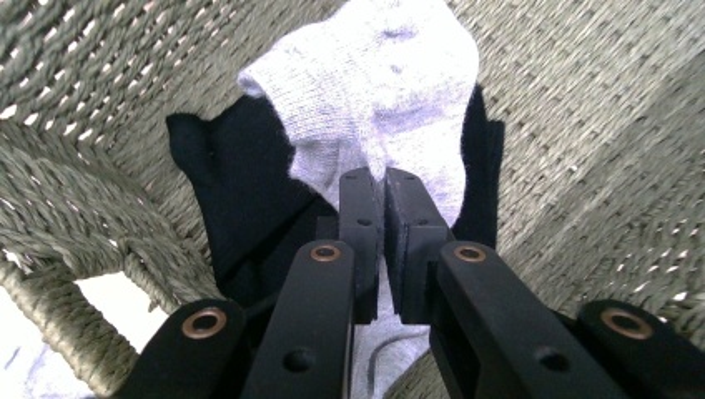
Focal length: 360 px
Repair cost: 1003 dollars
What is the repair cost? The repair cost is 1003 dollars.
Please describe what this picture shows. A dark two-fingered gripper is closed on a light grey knitted item lying over black fabric in a woven basket.
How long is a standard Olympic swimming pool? A standard Olympic swimming pool is 50 metres long.
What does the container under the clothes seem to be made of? Woven cord or plant fibre
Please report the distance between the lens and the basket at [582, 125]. 7.9 inches
